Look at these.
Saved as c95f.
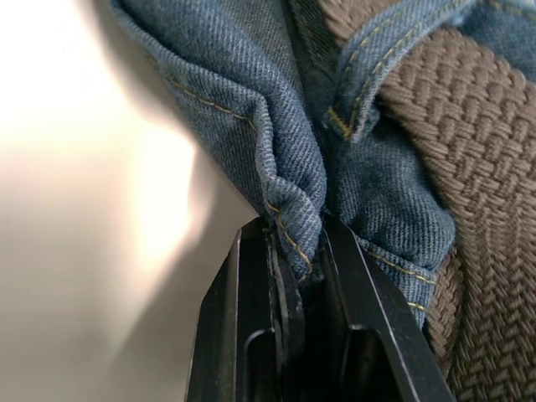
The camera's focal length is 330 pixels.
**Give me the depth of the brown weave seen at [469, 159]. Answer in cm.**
About 7.6 cm.

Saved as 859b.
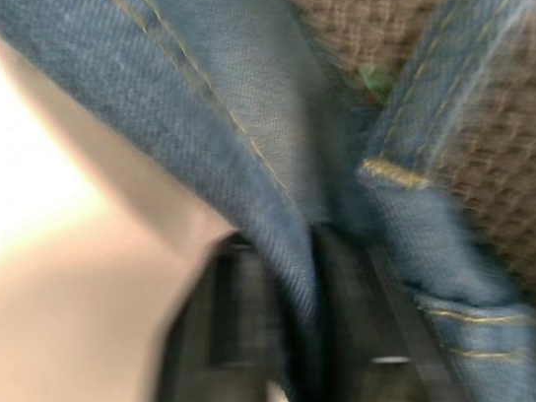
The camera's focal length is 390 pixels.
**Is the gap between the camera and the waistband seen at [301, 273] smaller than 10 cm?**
Yes

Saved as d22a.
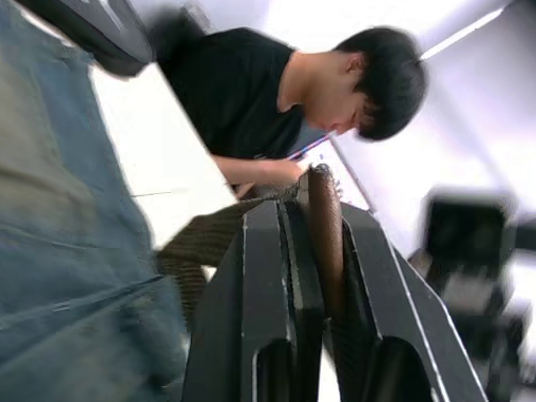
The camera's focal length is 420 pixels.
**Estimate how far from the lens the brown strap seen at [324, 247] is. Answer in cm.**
6.9 cm from the camera.

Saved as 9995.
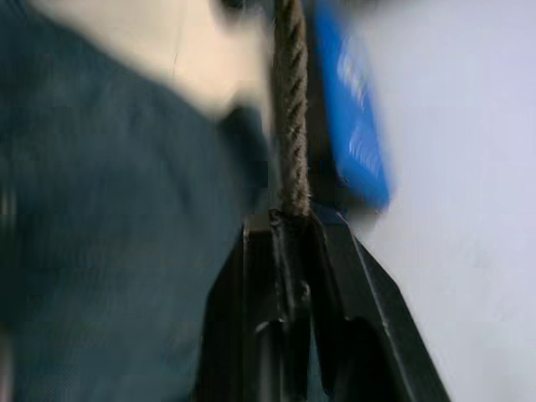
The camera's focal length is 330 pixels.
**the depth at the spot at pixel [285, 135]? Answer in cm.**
Close to 8.0 cm.

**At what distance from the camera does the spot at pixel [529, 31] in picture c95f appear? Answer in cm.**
8.0 cm from the camera.

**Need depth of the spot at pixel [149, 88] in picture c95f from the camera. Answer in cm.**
It's about 8.9 cm away.

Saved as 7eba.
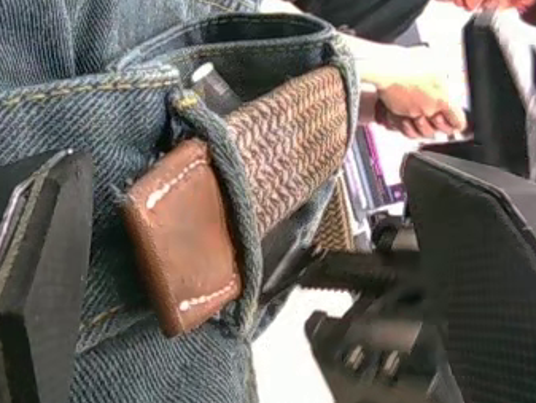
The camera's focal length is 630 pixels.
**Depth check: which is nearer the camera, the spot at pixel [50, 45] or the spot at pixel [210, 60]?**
The spot at pixel [50, 45] is in front.

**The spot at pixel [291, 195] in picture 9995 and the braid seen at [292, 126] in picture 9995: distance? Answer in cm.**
It's about 1.7 cm.

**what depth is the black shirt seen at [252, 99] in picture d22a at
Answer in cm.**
Roughly 94.5 cm.

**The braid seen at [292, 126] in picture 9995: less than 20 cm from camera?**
Yes

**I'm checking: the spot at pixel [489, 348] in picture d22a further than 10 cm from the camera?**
Yes

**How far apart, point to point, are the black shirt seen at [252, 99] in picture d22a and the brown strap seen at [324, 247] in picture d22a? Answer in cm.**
Around 90.8 cm.

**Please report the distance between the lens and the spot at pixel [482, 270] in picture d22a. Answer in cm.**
Approximately 22.8 cm.

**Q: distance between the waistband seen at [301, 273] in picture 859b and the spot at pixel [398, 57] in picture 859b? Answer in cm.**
Roughly 4.6 cm in a straight line.

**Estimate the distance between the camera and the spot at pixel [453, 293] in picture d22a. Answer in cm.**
Looks like 22.9 cm.

